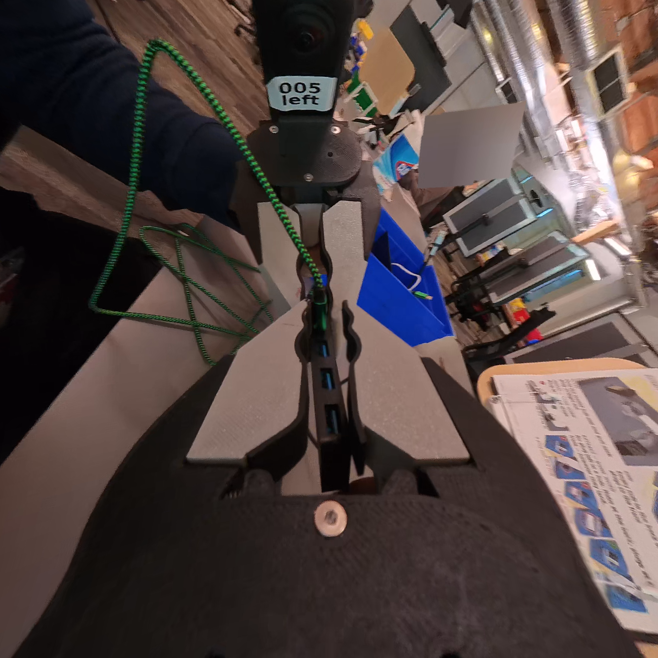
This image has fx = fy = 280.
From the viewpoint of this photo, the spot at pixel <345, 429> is 100 mm away.
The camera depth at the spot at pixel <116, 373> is 196 mm.
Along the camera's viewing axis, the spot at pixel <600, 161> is 4143 mm out.
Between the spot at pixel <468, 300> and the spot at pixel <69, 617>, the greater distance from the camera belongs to the spot at pixel <468, 300>.
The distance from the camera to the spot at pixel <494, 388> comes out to 449 mm.
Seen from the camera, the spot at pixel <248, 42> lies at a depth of 3218 mm.
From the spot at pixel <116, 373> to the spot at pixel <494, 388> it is 494 mm.
